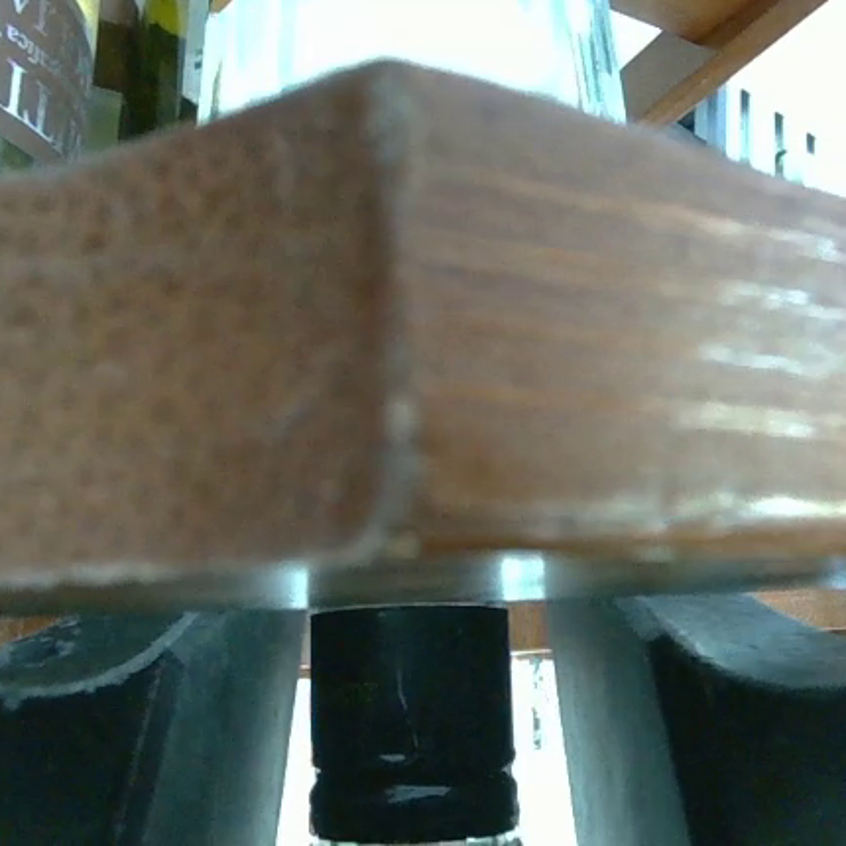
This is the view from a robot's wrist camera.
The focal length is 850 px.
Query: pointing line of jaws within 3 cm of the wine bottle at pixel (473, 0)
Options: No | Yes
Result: No
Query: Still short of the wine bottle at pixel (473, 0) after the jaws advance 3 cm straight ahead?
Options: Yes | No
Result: Yes
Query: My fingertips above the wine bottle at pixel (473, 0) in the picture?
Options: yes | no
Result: no
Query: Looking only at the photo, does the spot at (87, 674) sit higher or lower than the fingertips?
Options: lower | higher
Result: lower
